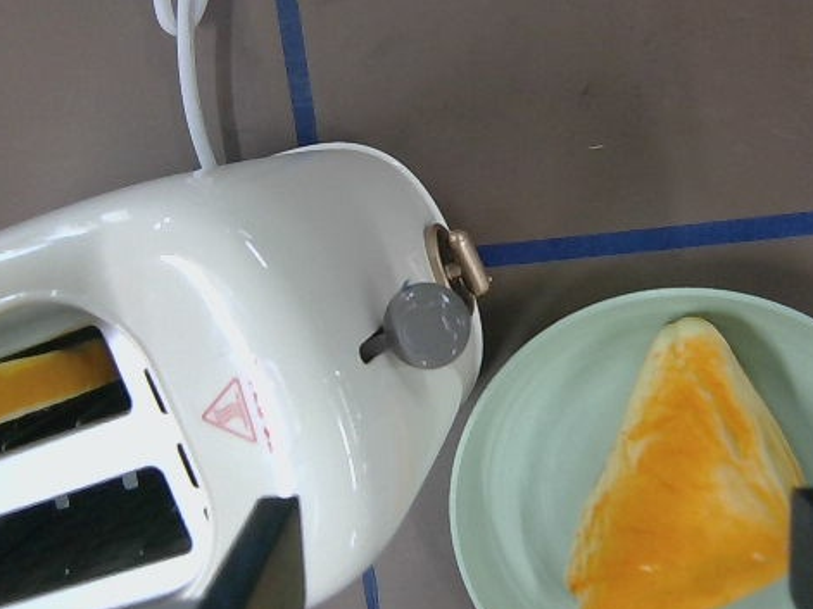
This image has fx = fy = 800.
gripper has to go right for the pale green plate at pixel (544, 421)? Reply YES or NO.
YES

gripper has to go right for the white two-slot toaster at pixel (233, 287)? Reply YES or NO.
NO

What's the vertical misalignment between the gripper heading and the white two-slot toaster at pixel (233, 287), seen in the wrist cam?
0.036 m up

